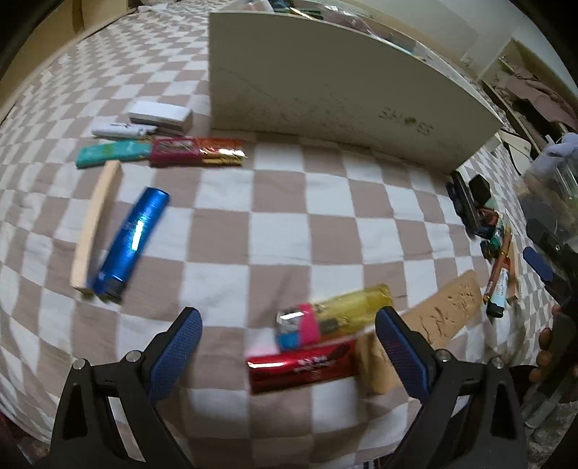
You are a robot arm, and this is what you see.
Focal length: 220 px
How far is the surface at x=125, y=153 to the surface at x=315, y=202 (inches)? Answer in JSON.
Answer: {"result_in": 6.4}
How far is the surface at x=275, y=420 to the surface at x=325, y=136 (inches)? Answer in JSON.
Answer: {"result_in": 9.1}
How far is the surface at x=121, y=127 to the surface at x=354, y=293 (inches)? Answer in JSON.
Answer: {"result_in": 9.3}
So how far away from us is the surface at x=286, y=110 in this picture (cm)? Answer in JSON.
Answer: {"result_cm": 16.3}
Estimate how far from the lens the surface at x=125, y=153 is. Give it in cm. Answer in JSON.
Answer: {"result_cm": 13.5}
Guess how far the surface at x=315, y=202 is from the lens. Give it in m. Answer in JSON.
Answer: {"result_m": 0.160}
